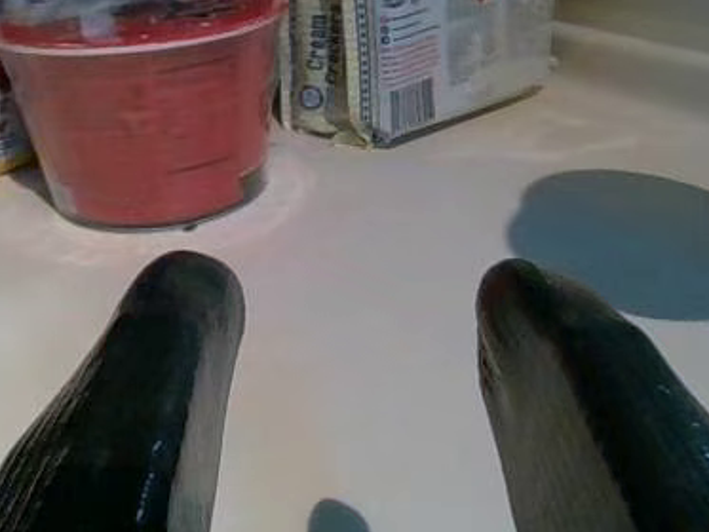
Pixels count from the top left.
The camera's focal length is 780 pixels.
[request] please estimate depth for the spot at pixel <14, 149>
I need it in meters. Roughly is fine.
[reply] 0.38 m
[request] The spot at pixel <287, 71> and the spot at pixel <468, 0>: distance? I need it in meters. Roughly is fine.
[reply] 0.10 m
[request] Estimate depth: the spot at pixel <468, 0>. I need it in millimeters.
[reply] 389 mm
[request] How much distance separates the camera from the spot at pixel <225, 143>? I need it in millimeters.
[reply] 322 mm
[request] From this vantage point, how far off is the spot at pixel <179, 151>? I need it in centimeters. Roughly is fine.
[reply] 31 cm
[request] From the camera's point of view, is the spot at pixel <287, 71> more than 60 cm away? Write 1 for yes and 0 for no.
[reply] 0
